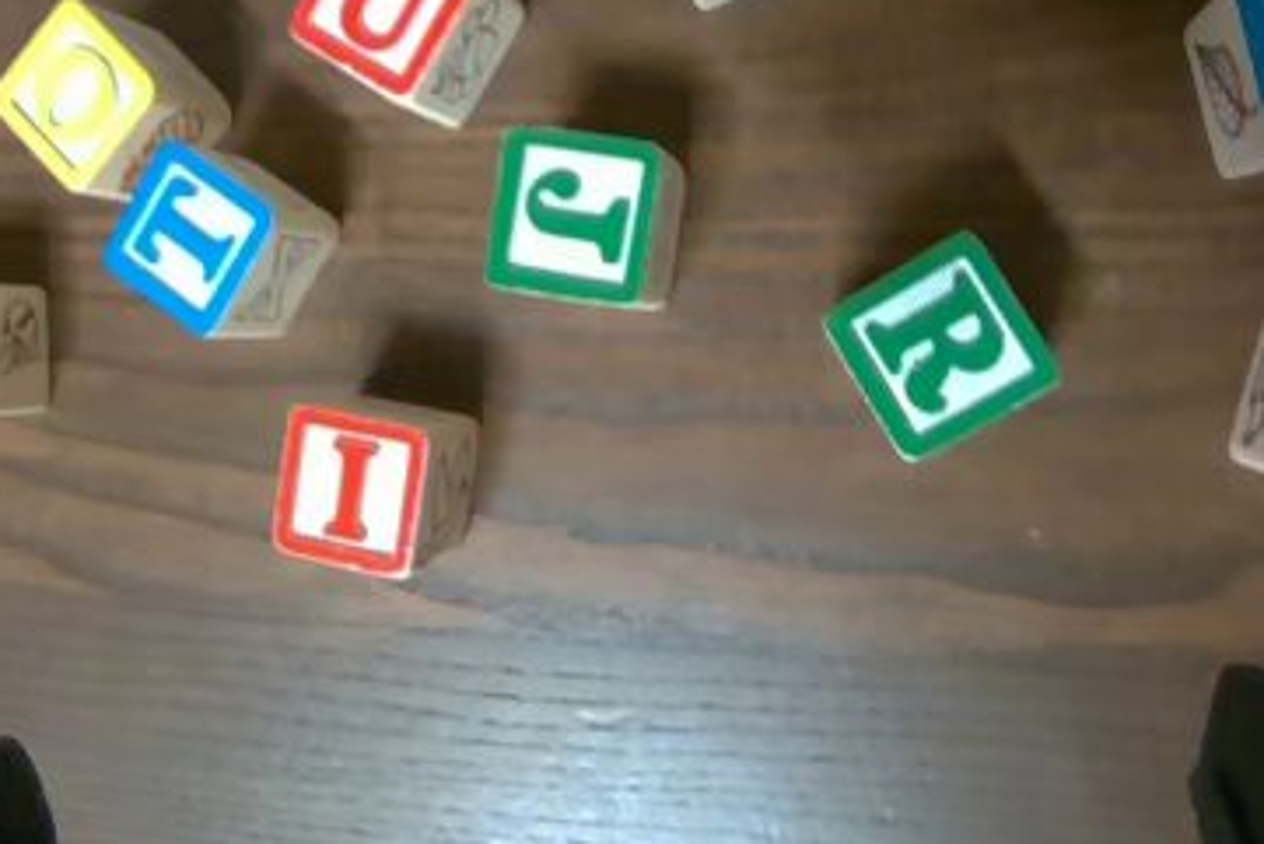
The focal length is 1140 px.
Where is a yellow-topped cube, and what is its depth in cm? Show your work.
Pixel: (99, 92)
Edge pixels: (36, 34), (152, 151)
Size in the image = √((152 - 36)² + (151 - 34)²) = 165 px
Actual size ≈ 3.4 cm
Depth = focal length · actual size / size in the image = 1140 · 3.4 / 165 = 23.5 cm
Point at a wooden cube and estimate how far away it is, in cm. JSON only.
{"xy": [411, 19], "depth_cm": 21.4}
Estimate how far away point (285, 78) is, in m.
0.254
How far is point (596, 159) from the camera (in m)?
0.207
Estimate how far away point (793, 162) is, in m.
0.228
